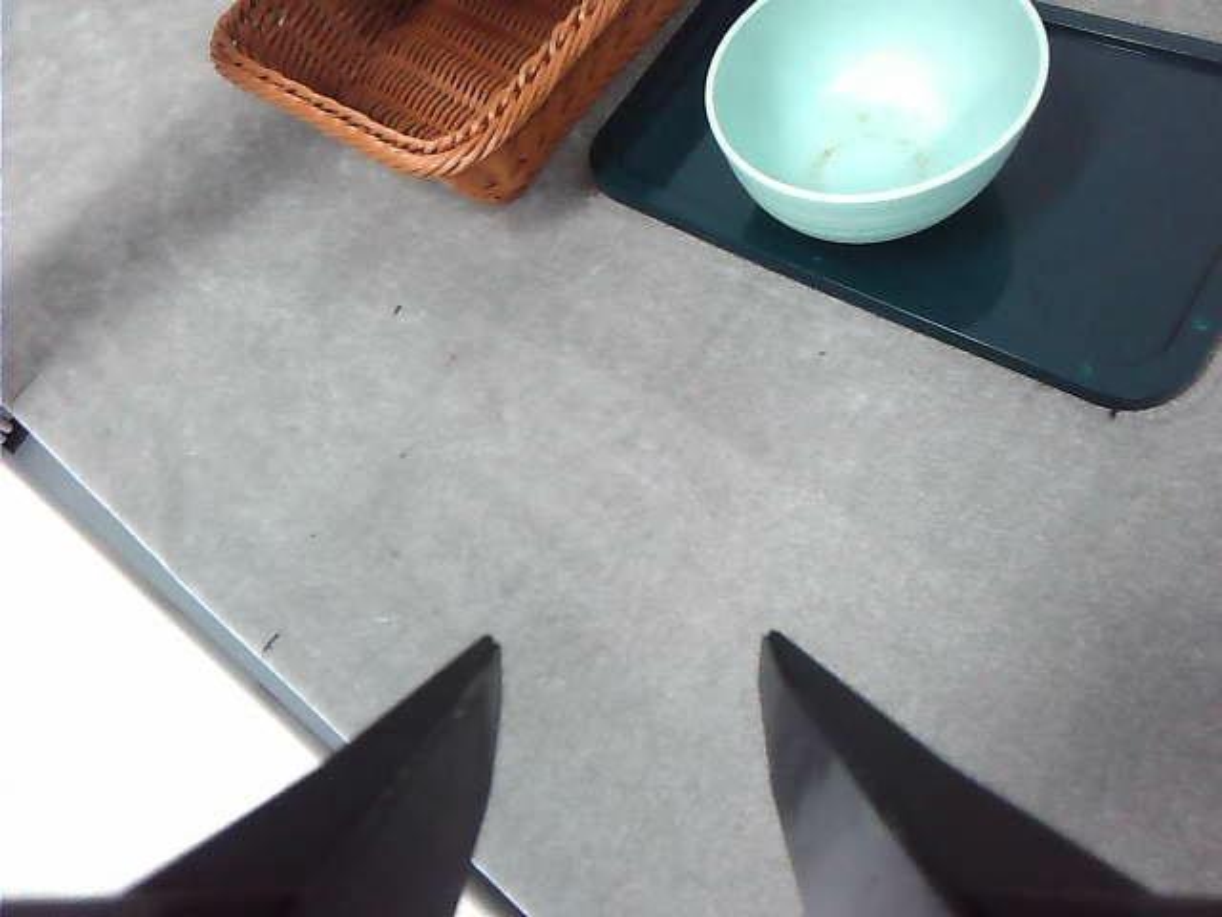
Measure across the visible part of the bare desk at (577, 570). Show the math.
Actual span ≈ 26.1 cm
Edges: (481, 862), (688, 238)
Span in pixels = sqrt((688 - 481)^2 + (862 - 238)^2) = 657 px
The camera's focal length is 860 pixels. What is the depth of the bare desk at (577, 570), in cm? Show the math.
Depth = focal length * actual span / span in pixels = 860 * 26.1 / 657 = 34.2 cm
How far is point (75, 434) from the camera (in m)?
0.426
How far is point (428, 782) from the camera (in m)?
0.090
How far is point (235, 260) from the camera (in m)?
0.447
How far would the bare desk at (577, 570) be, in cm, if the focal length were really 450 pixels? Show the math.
Depth = focal length * actual span / span in pixels = 450 * 26.1 / 657 = 17.9 cm
